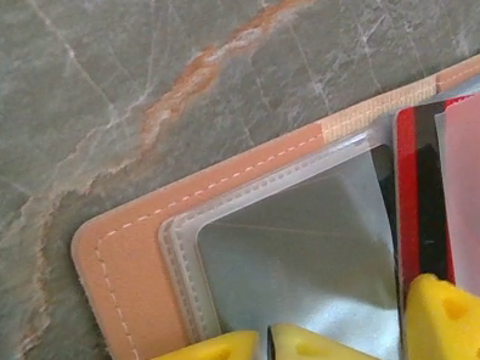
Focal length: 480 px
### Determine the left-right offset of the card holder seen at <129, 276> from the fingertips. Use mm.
Left: 23 mm.

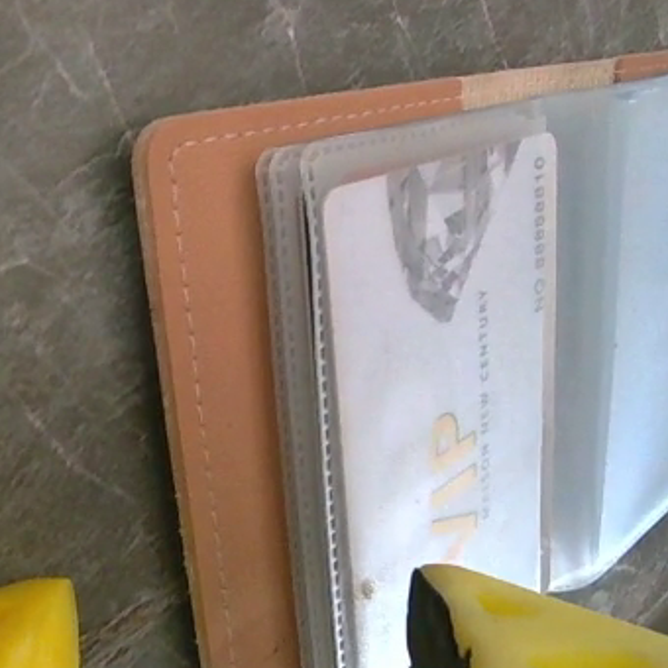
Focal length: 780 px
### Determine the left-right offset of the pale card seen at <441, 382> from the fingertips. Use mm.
Right: 28 mm.

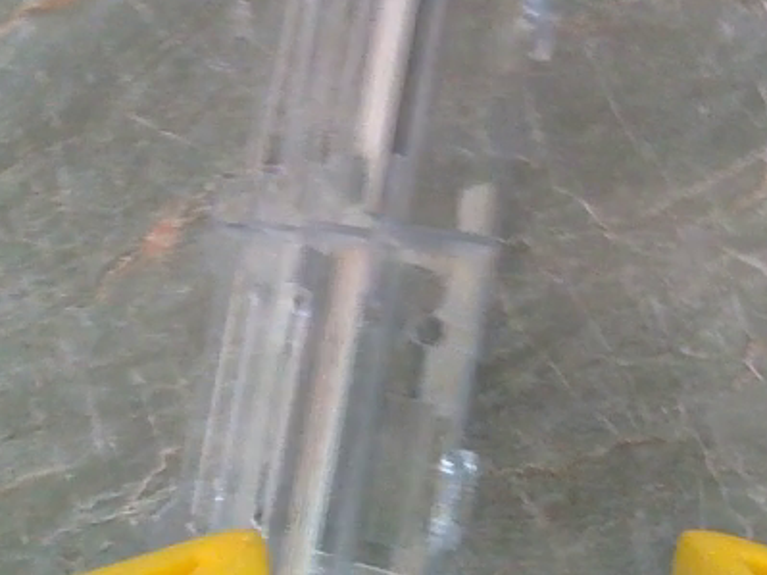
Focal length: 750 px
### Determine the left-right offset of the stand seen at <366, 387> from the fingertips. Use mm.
Left: 33 mm.

